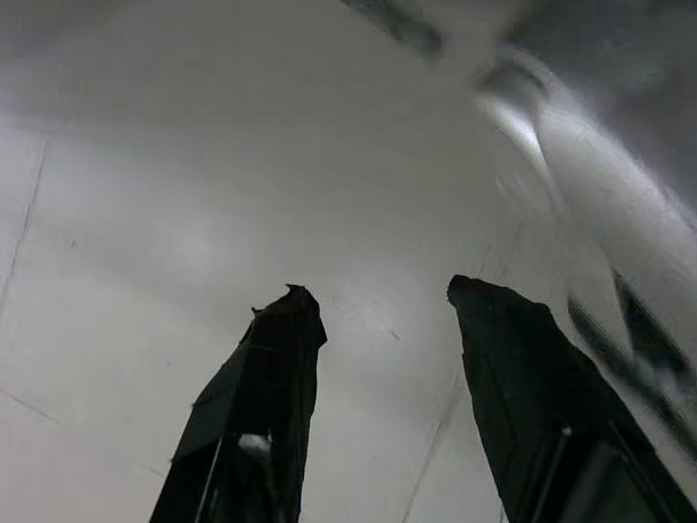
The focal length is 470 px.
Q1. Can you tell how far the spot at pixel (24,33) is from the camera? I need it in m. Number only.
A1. 0.789

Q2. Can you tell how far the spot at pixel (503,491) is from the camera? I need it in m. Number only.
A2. 0.073

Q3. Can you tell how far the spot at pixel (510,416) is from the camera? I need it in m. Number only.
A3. 0.071

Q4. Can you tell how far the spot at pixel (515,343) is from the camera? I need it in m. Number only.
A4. 0.071

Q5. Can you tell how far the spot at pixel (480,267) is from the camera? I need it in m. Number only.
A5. 0.432

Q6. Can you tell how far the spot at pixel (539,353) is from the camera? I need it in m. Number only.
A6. 0.068

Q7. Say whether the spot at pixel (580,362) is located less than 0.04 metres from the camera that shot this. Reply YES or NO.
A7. NO.

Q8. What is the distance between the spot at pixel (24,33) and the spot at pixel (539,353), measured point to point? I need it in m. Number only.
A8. 1.012

